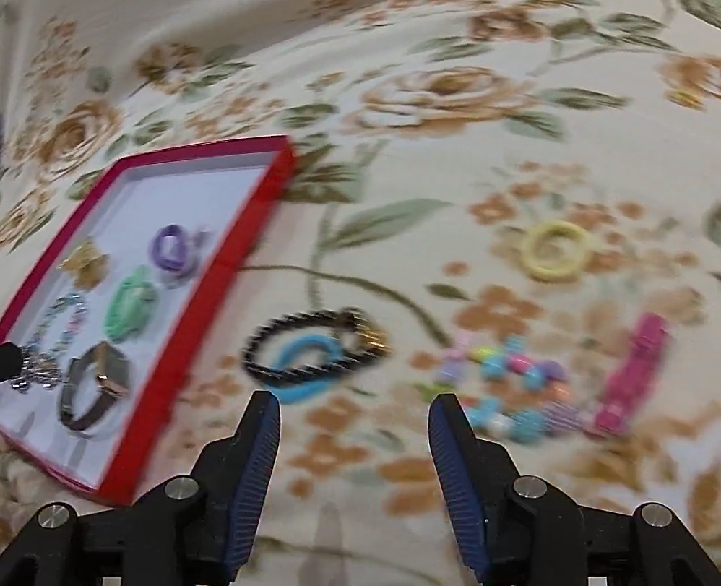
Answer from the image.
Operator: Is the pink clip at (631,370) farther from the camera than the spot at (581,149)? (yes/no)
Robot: no
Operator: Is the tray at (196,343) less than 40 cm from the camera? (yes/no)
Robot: yes
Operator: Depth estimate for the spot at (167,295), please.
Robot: 29.2 cm
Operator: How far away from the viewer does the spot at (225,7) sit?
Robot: 48.1 cm
